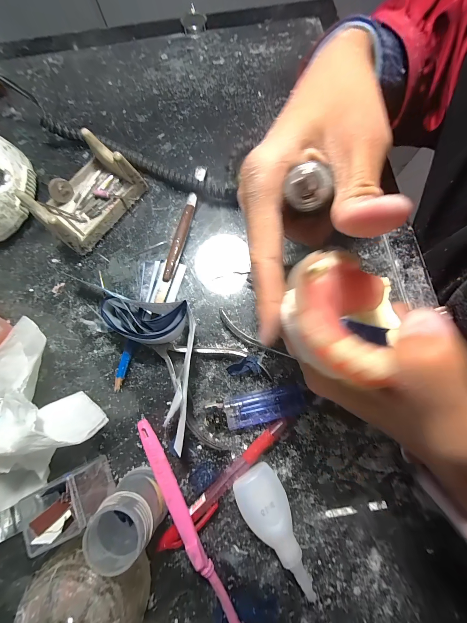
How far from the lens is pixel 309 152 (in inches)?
4.29

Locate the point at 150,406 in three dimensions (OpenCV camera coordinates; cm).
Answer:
(-7.2, 8.3, 21.5)

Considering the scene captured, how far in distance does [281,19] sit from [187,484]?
1.734 feet

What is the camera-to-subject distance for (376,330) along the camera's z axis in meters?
0.117

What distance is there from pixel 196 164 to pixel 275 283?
221 mm

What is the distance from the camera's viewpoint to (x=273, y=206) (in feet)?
0.358

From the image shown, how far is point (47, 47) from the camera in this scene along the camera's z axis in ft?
1.008

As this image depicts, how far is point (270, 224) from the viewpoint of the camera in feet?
0.363

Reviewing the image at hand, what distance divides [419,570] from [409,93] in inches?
14.15

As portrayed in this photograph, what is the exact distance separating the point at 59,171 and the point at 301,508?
404mm

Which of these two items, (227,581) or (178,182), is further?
(178,182)

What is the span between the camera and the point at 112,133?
27.9 centimetres

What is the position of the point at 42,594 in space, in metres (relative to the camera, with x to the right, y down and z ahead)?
(-0.116, 0.172, 0.149)

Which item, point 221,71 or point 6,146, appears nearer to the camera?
point 6,146

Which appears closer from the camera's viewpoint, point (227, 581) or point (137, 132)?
point (227, 581)

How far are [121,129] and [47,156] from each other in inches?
3.41

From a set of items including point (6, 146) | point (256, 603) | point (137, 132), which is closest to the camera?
point (256, 603)

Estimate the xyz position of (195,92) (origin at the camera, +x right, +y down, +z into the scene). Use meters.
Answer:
(-0.045, -0.258, 0.289)

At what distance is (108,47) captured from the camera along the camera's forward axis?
0.303 meters

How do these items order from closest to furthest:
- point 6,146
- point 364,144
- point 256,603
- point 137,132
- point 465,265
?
1. point 364,144
2. point 256,603
3. point 465,265
4. point 6,146
5. point 137,132

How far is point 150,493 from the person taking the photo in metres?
0.179

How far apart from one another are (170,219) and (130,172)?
53mm

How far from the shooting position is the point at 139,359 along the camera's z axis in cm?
22.2
